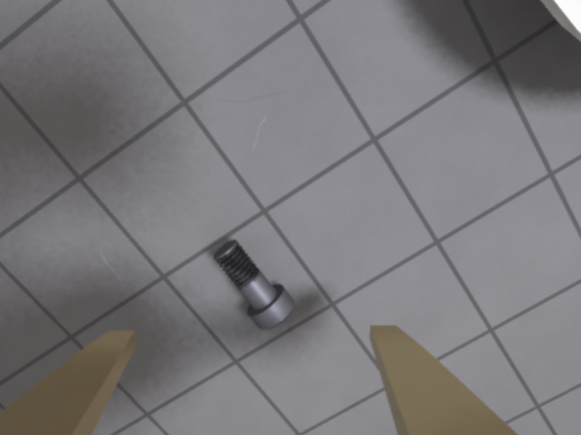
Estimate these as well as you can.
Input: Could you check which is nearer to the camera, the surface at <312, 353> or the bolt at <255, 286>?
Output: The bolt at <255, 286>.
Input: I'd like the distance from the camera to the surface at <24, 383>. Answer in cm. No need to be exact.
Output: 17 cm.
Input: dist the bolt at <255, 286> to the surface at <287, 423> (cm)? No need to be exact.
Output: 7 cm or so.
